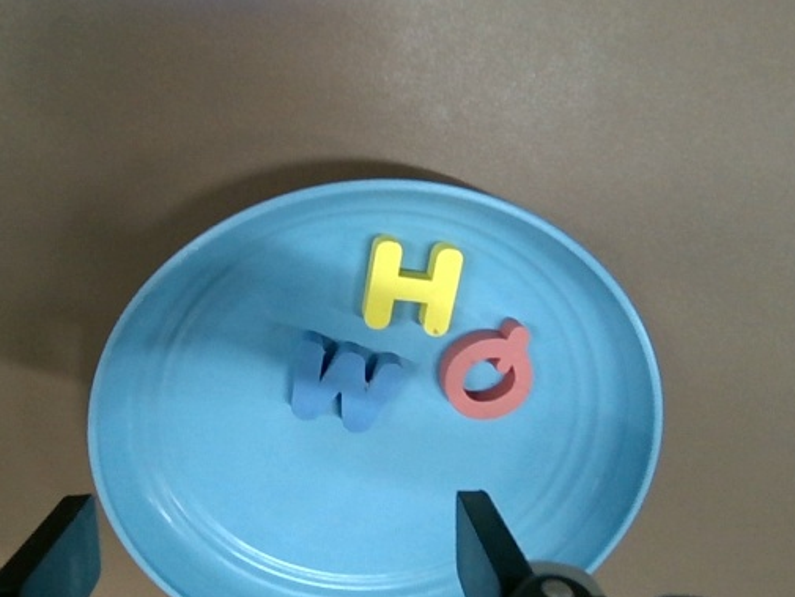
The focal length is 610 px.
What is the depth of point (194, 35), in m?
0.186
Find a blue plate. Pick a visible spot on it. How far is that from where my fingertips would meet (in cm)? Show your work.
Where the fingertips would meet: pixel (278, 500), depth ≈ 16.4 cm
Blue plate: pixel (303, 534), depth ≈ 24.4 cm
Ahead = object depth - fingertip depth = 24.4 - 16.4 = 8.0 cm
Right of the fingertips ≈ 0.5 cm
Down from the fingertips ≈ 4.4 cm
Straight-line distance = sqrt(ahead^2 + right^2 + down^2) = sqrt(8.0^2 + 0.5^2 + 4.4^2) = 9.1 cm
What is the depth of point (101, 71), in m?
0.189
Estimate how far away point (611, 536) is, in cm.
22.3
